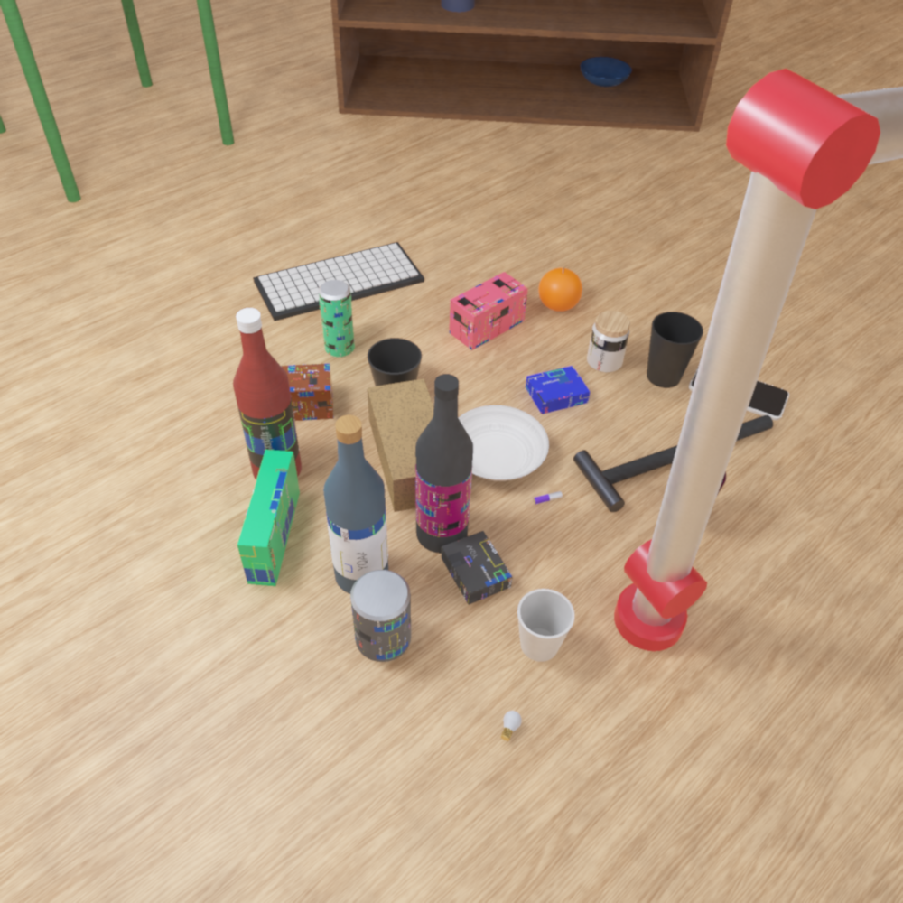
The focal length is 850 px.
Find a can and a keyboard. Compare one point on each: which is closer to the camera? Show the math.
Can: pixel (381, 615), depth ≈ 102.4 cm
Keyboard: pixel (351, 268), depth ≈ 164.2 cm
Comparison: 102.4 < 164.2
Closer: can
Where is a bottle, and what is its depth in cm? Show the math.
Pixel: (355, 508)
Edge pixels: (326, 507), (385, 499)
Span in the image = √((385 - 326)² + (507 - 499)²) = 60 px
Actual span ≈ 7.3 cm
Distance from the camera = focal length × actual span / span in the image = 850 × 7.3 / 60 = 103.4 cm
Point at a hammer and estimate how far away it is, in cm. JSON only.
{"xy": [644, 465], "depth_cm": 131.4}
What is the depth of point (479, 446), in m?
1.36
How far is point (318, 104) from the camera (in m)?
2.12
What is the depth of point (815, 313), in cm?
161.6
